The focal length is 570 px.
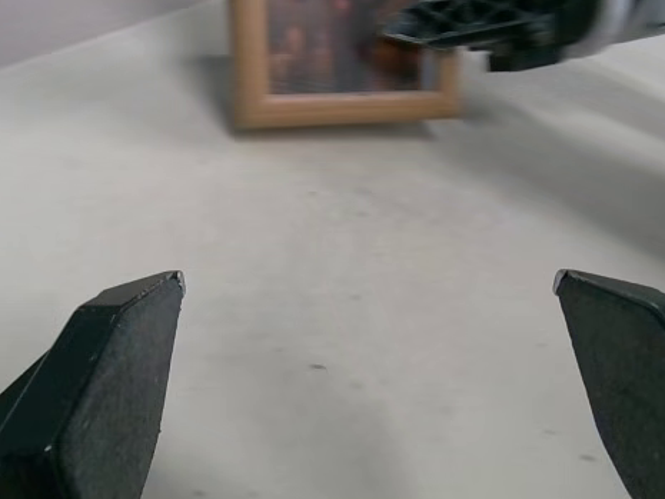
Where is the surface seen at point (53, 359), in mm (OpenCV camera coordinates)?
(-34, 13, 67)

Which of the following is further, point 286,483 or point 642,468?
point 286,483

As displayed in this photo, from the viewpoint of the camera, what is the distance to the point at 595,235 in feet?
0.906

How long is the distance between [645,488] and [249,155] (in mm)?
220

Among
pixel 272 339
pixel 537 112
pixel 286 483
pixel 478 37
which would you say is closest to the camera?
pixel 286 483

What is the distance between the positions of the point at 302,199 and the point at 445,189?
0.074 m

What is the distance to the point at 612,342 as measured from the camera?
0.280ft

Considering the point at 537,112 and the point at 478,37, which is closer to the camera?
the point at 478,37

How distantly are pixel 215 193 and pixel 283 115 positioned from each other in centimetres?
5.8

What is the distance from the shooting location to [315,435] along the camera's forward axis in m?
0.169

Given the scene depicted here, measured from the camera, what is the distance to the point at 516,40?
0.937 feet

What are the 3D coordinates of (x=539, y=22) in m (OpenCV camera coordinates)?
(0.101, -0.111, 0.276)

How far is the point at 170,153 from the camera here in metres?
0.253

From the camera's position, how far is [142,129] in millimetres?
260

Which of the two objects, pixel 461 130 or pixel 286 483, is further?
pixel 461 130

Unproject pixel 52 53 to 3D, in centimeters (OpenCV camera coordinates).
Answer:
(-14.6, -10.2, 29.2)

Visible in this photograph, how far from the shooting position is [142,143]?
0.830 feet

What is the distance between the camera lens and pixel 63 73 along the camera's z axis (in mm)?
280

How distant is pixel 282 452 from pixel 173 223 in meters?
0.104

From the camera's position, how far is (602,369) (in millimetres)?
88

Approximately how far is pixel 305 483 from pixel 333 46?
0.211 metres

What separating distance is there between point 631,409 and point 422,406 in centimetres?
11.0

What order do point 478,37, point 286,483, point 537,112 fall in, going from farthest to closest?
point 537,112
point 478,37
point 286,483
